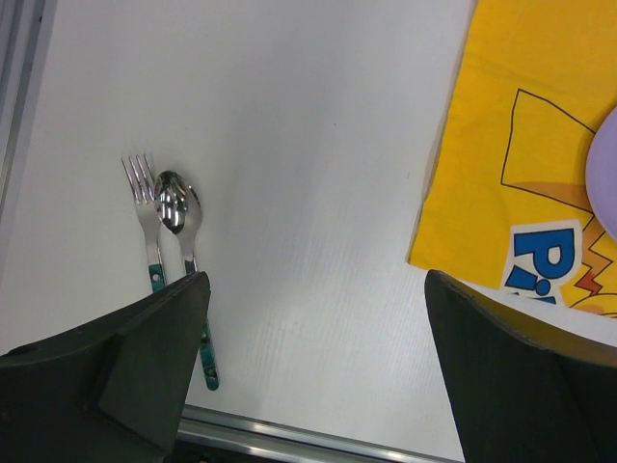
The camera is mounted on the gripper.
Q: If a plan requires the spoon near (178, 206) to be right of the gripper in the camera view, is that requirement met?
A: no
Q: If this picture were rotated 90 degrees counterclockwise, which of the spoon near (178, 206) or the handle near (157, 277) would be further left?
A: the spoon
Q: If y grows downward from the top of the photo, does the spoon near (178, 206) have a smaller y than the handle near (157, 277)?
A: yes
Q: Cropping away the half of the image with the silver fork near (140, 177), which half would be kept, right or left?
A: right
